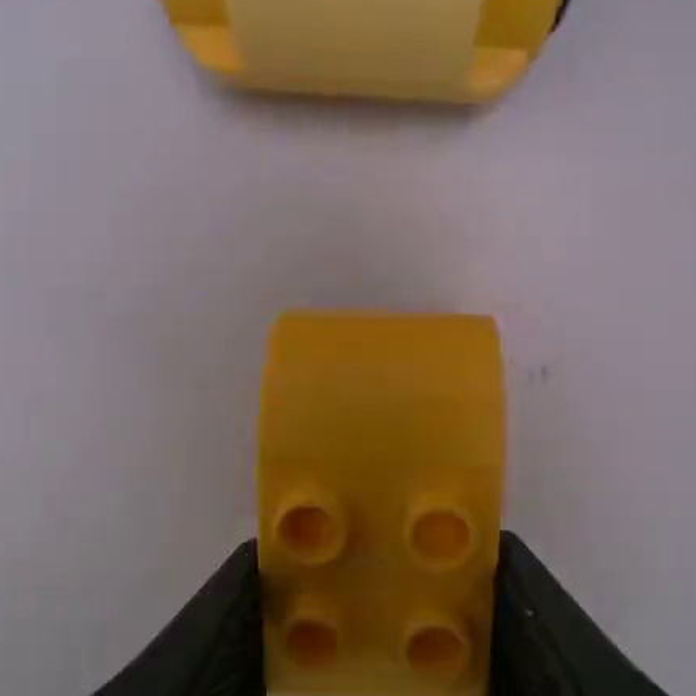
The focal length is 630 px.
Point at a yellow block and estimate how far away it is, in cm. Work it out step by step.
Location: (382, 474)
Edges: (260, 504), (499, 512)
Span in the image = sqrt((499 - 260)^2 + (512 - 504)^2) = 239 px
Actual span ≈ 3.0 cm
Distance = focal length * actual span / span in the image = 630 * 3.0 / 239 = 7.9 cm
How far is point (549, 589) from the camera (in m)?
0.073
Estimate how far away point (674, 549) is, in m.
0.122
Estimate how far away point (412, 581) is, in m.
0.079
